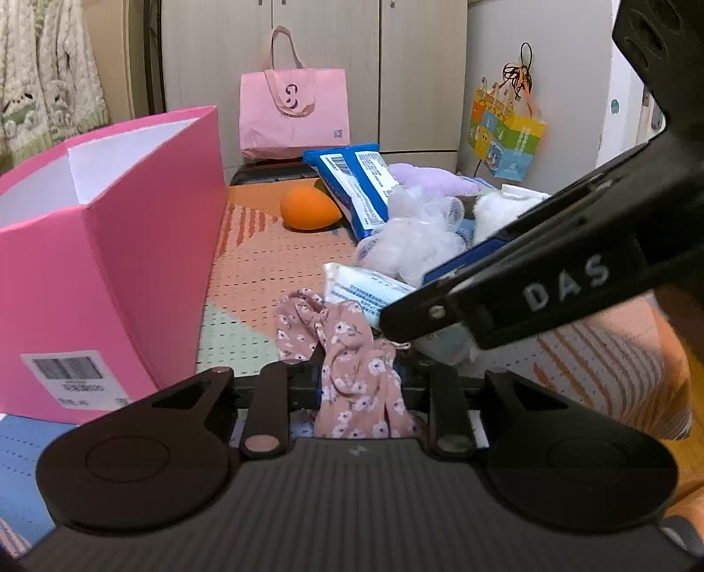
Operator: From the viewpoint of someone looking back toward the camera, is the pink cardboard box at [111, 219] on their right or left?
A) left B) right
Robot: B) right
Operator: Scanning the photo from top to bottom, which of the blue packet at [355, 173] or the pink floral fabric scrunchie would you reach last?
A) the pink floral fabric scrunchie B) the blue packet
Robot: A) the pink floral fabric scrunchie
